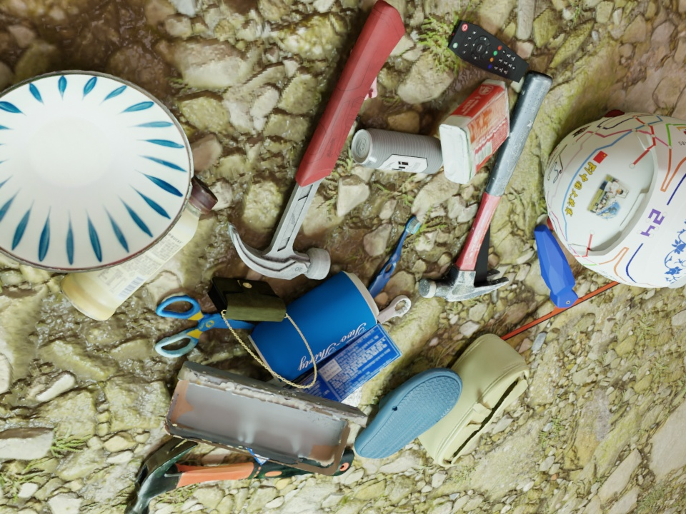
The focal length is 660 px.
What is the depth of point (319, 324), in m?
0.754
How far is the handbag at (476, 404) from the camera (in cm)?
107.8
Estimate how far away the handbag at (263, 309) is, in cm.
68.9
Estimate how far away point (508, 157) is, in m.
0.859
